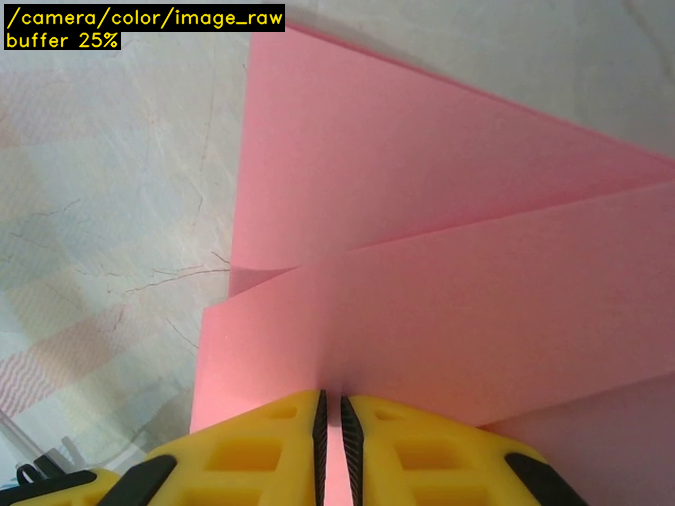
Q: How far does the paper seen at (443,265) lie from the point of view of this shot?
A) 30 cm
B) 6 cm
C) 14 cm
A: B
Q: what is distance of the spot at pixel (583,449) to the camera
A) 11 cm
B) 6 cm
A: B
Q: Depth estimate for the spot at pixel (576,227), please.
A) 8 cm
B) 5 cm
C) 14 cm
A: B
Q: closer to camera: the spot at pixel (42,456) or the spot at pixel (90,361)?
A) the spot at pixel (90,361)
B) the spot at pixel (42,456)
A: A
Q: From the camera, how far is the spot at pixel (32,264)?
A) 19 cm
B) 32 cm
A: A
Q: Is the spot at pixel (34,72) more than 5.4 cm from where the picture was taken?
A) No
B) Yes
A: B
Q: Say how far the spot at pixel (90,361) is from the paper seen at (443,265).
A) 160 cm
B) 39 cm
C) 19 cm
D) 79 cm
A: C
